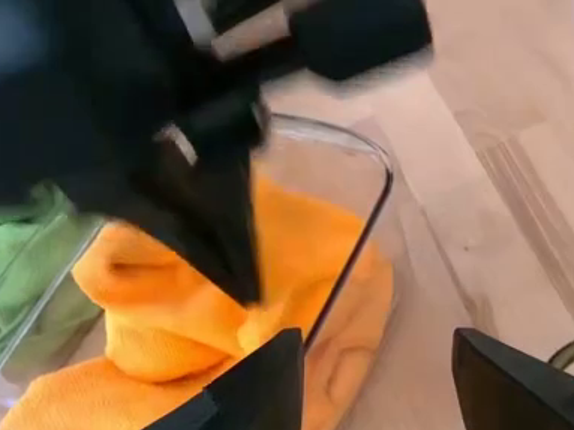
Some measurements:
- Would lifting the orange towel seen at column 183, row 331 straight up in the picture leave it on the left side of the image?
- yes
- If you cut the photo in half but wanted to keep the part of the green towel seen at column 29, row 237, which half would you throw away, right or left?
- right
